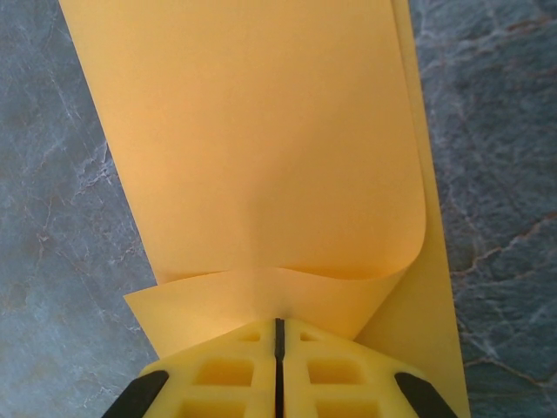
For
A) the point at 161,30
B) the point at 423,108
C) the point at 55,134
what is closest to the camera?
the point at 423,108

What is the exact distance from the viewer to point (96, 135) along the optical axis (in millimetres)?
116

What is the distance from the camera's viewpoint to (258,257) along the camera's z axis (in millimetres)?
89

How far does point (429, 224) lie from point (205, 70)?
0.06m

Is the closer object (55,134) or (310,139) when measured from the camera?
(310,139)

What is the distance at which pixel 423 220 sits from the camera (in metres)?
0.06

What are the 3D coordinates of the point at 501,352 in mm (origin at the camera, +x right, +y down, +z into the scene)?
(41, 27, 63)

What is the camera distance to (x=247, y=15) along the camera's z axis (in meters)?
0.07

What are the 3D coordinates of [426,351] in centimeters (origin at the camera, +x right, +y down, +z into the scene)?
(3.1, 3.1, 7.2)

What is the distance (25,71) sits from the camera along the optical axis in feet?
0.42

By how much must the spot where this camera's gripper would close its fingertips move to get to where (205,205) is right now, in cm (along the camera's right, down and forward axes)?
(-2.1, -3.5, 0.0)

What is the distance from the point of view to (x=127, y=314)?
0.14 metres

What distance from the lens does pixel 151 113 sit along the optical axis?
9.5 cm

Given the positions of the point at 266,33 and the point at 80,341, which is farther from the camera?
the point at 80,341

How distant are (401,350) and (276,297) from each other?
0.108 feet

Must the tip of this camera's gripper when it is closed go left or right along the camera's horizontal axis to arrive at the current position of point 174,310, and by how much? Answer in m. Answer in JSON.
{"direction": "left", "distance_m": 0.038}

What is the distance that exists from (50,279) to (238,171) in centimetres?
15.9

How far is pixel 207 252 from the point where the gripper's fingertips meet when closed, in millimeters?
32

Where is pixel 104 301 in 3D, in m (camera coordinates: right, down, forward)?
(-0.081, 0.043, 0.153)

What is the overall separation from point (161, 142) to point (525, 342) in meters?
0.10

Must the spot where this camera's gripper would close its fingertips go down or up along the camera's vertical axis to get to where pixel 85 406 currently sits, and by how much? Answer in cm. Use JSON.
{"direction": "down", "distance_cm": 9.5}

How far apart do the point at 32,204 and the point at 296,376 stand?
16.5cm

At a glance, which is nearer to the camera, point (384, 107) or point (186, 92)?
point (384, 107)

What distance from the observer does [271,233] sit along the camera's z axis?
84mm

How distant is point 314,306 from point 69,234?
125 mm

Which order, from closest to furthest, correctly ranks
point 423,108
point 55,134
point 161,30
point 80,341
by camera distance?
point 423,108, point 161,30, point 55,134, point 80,341

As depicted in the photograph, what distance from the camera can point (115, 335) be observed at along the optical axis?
158 mm
